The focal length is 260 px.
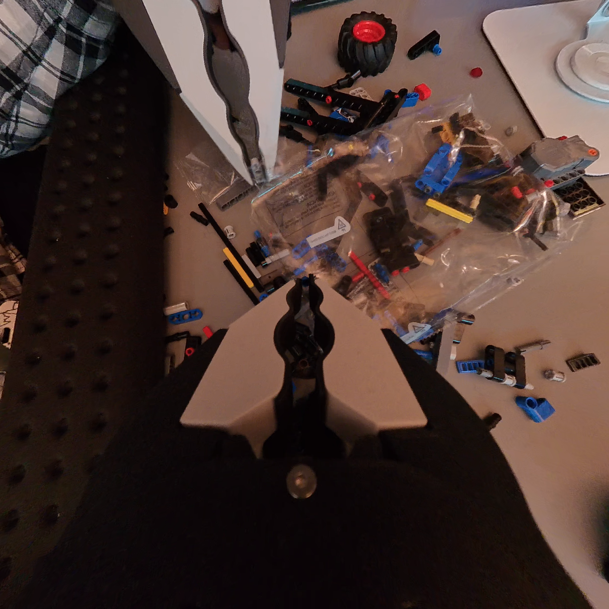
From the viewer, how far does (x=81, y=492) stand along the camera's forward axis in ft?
0.452

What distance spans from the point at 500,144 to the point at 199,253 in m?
0.254

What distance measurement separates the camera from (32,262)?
17.9 centimetres

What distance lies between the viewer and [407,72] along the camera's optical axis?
26.2 cm

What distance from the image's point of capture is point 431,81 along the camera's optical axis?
0.257 metres

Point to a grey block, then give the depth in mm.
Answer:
(557, 154), 200 mm

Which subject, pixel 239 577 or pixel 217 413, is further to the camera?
pixel 217 413

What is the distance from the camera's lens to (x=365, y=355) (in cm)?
8.3

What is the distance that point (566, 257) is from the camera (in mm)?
201

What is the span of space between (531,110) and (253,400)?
13.91 inches

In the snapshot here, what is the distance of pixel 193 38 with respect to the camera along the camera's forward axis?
136 mm

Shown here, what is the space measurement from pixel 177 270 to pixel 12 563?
180 mm

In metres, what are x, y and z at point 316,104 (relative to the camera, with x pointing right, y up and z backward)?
(0.011, 0.194, -0.248)

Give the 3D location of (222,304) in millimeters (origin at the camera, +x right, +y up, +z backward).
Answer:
(-61, 0, -191)

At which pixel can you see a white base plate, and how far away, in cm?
(533, 66), 25.8 cm

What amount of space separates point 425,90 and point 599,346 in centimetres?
25.9

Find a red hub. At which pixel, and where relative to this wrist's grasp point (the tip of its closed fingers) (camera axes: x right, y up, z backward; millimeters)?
(369, 31), offset (62, 249, -95)

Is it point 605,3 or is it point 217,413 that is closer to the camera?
point 217,413

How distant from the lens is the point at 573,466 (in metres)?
0.160

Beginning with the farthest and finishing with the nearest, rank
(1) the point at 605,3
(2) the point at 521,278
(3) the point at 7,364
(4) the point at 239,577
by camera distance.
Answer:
(1) the point at 605,3 → (2) the point at 521,278 → (3) the point at 7,364 → (4) the point at 239,577

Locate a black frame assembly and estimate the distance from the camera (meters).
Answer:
(343, 105), 0.234 meters
